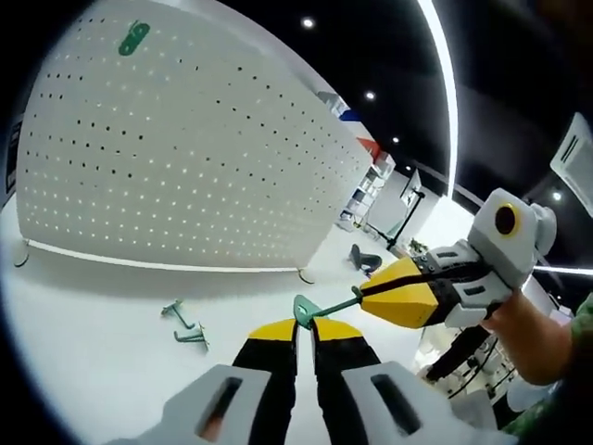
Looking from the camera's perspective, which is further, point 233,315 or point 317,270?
point 317,270

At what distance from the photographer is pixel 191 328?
21.8 centimetres

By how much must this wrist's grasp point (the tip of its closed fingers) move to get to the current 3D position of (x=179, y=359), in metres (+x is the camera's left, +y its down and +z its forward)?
(0.149, 0.113, 0.041)

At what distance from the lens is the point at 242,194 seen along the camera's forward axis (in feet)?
1.00

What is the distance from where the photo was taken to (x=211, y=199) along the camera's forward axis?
0.902 ft

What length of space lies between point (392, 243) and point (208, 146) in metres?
2.13

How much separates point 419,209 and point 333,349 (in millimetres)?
5990

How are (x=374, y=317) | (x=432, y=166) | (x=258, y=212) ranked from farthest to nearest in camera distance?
1. (x=432, y=166)
2. (x=374, y=317)
3. (x=258, y=212)

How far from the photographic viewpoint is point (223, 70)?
6.76 inches

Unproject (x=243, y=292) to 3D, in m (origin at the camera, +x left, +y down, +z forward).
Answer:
(0.113, 0.126, 0.352)

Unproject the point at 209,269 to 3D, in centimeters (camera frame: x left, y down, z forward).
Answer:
(17.9, 8.2, 34.8)

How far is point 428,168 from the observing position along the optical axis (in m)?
4.20

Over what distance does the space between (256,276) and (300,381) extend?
0.818ft

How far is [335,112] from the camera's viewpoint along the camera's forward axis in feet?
8.52

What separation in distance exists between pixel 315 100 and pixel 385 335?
0.59m

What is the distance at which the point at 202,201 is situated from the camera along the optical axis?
0.875 ft

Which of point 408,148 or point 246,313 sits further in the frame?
point 408,148

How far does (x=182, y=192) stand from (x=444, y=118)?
11.863 feet

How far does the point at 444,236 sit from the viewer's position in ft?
14.36

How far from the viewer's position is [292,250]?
0.48 meters

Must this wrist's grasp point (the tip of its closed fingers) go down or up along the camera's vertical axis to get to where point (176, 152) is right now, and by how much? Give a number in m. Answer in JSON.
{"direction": "up", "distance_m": 0.146}

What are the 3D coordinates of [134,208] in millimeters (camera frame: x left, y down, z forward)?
(231, -26, 197)

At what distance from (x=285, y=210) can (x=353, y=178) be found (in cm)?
19.9

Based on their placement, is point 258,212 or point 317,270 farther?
point 317,270

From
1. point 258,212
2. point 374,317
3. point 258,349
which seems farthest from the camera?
point 374,317

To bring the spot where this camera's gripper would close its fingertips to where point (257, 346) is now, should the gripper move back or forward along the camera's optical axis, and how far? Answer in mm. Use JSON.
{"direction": "back", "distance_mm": 51}

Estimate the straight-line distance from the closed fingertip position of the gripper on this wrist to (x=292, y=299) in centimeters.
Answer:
31.6
